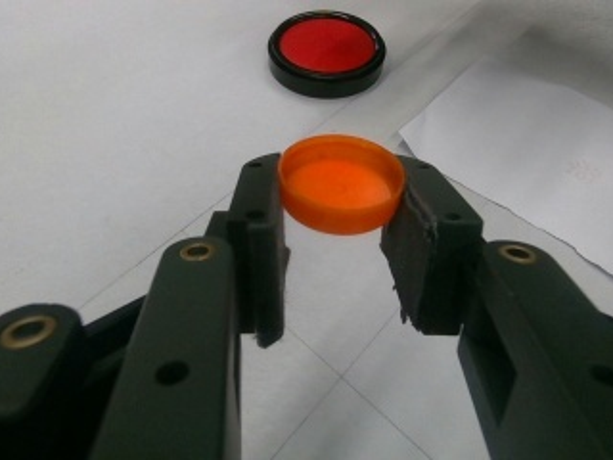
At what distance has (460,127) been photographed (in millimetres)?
224

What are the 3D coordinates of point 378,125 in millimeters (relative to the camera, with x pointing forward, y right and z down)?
(224, 39, -56)

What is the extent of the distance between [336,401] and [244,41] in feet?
0.724

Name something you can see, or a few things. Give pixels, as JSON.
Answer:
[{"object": "orange cap", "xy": [341, 181]}]

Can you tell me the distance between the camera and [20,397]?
50mm

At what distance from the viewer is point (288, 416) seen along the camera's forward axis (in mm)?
142

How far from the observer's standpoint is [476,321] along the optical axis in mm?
80

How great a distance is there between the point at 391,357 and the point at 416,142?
11.4 cm

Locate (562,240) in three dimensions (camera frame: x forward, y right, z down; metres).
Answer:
(0.185, 0.114, 0.005)

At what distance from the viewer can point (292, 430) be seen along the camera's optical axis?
140 millimetres

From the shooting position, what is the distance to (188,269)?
0.074m

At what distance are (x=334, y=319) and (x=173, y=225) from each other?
0.082 m

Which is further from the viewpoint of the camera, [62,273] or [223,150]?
[223,150]

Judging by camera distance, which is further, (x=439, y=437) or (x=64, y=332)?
(x=439, y=437)

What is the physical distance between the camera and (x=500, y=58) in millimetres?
260

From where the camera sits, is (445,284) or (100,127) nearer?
(445,284)

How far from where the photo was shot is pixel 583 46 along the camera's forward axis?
270 mm
